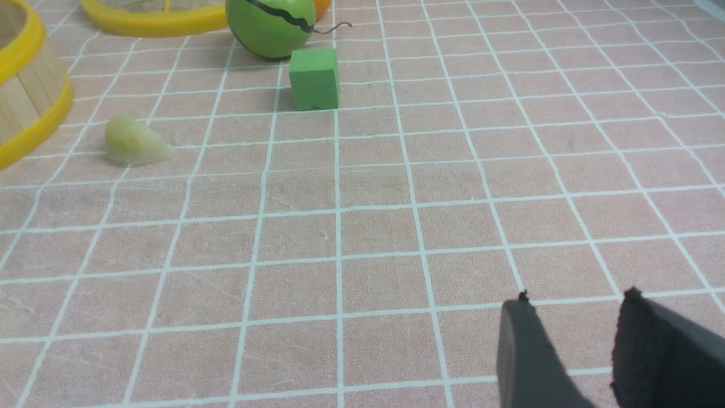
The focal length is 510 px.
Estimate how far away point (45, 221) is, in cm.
32.2
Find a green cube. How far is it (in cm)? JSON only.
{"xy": [313, 63], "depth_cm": 39.1}
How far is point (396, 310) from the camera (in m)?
0.26
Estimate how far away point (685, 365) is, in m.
0.09
